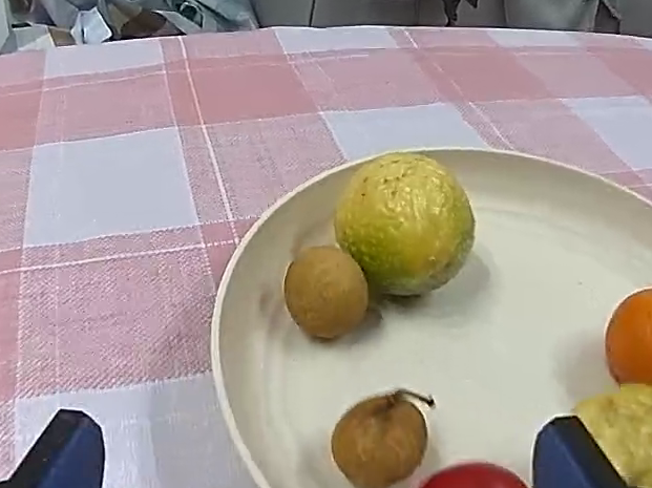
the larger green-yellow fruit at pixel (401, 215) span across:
1.7 inches
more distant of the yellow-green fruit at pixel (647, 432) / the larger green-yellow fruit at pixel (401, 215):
the larger green-yellow fruit
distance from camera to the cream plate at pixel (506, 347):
8.7 inches
